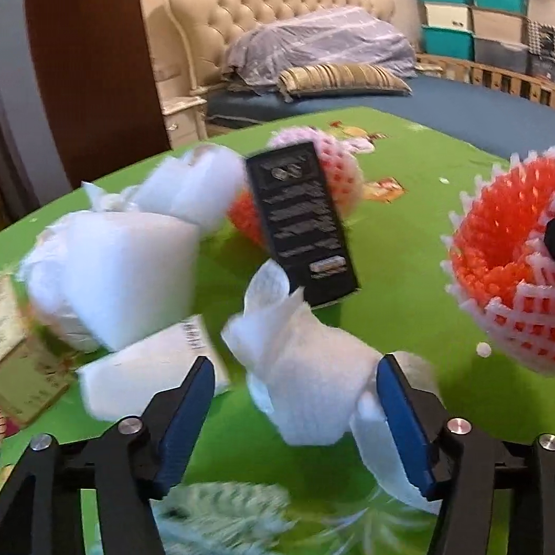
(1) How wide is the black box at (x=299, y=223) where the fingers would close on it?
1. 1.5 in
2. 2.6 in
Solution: 1
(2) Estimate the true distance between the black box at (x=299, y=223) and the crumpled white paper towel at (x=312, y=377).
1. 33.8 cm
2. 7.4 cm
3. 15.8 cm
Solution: 2
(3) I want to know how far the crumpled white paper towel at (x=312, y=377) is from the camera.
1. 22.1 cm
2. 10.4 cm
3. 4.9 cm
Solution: 2
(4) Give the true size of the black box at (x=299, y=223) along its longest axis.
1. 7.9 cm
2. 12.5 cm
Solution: 1
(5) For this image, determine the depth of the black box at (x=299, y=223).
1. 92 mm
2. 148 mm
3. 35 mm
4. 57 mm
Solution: 2
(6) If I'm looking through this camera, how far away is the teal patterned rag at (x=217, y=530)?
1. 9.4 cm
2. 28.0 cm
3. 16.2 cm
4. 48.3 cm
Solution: 1
